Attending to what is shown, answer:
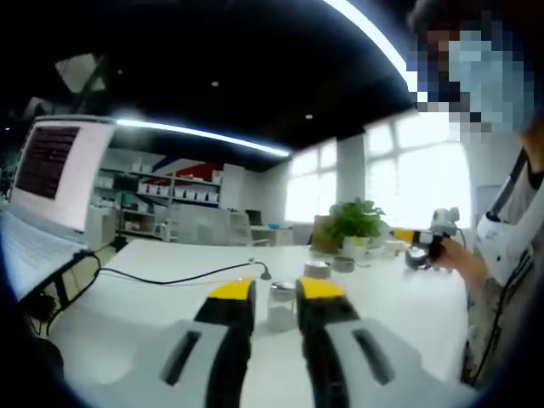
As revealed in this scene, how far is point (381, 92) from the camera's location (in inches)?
79.07

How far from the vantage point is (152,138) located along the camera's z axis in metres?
3.885

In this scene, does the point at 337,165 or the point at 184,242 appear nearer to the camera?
the point at 184,242

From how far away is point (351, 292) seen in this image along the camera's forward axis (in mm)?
446

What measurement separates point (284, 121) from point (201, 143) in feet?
8.503

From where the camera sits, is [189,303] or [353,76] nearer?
[189,303]

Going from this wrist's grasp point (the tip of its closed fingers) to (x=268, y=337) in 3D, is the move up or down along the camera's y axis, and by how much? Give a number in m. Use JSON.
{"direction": "down", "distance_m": 0.181}

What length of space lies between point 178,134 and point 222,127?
1408 mm

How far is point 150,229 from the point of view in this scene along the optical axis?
12.926 ft

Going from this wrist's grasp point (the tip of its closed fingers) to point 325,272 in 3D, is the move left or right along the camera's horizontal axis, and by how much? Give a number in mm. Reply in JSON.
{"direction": "right", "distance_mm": 98}

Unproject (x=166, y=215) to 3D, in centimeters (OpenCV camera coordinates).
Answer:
(-228.2, 27.8, 319.7)

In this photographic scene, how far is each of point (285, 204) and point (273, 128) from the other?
2.008 meters

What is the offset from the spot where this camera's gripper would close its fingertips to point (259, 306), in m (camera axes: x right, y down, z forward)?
(-0.034, 0.190, 0.234)

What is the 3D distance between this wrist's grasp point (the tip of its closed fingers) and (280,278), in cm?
50.5

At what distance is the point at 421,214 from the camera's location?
69.77 inches

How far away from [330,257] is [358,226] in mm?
250

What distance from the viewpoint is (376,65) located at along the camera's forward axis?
1519 mm

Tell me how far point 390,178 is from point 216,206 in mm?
4389

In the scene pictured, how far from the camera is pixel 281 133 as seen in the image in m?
3.876

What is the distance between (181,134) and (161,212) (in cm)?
216.6

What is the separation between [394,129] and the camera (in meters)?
2.189

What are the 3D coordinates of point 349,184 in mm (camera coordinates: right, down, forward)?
(1330, -309, 2979)

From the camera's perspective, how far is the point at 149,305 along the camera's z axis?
24.6 cm

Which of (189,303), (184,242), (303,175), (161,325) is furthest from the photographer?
(303,175)

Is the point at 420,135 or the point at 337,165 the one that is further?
the point at 337,165

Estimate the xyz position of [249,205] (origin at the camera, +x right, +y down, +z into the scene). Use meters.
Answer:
(-0.803, 0.096, 5.442)

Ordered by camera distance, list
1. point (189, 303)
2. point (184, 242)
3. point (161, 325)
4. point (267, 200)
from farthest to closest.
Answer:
point (267, 200), point (184, 242), point (189, 303), point (161, 325)
